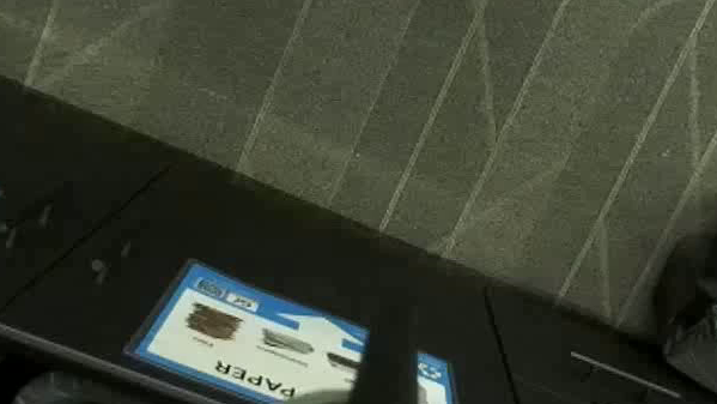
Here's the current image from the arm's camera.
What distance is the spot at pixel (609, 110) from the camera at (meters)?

1.30

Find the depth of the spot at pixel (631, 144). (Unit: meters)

1.31

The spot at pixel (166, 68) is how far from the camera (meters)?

1.31

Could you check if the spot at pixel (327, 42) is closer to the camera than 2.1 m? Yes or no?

yes

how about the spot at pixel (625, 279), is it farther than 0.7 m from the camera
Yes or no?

yes

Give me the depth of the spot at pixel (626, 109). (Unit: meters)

1.29

